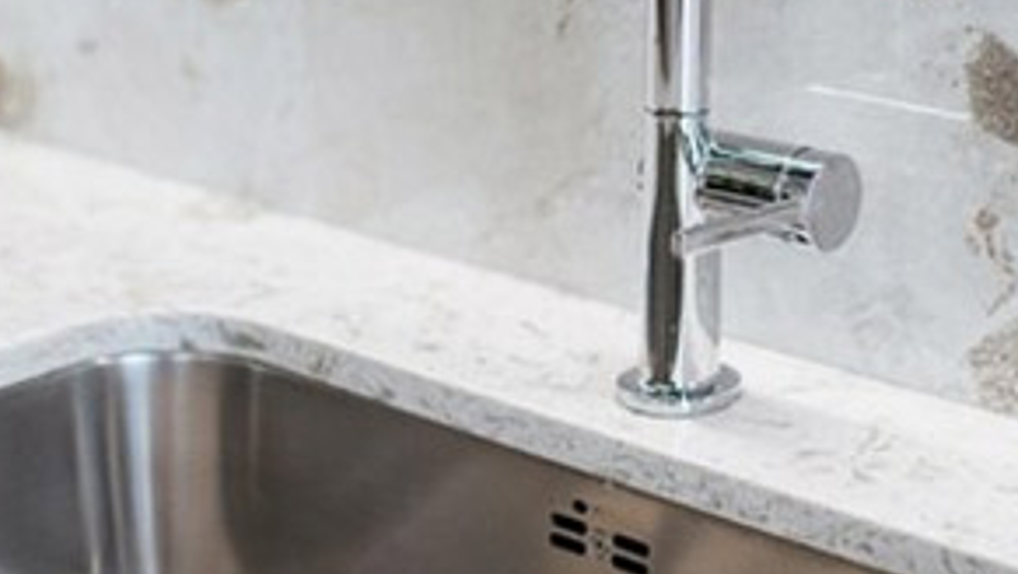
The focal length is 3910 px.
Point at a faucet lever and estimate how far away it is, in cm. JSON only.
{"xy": [771, 194], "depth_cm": 155.3}
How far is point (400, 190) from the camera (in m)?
1.82
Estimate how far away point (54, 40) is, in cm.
198.2
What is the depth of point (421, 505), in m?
1.67
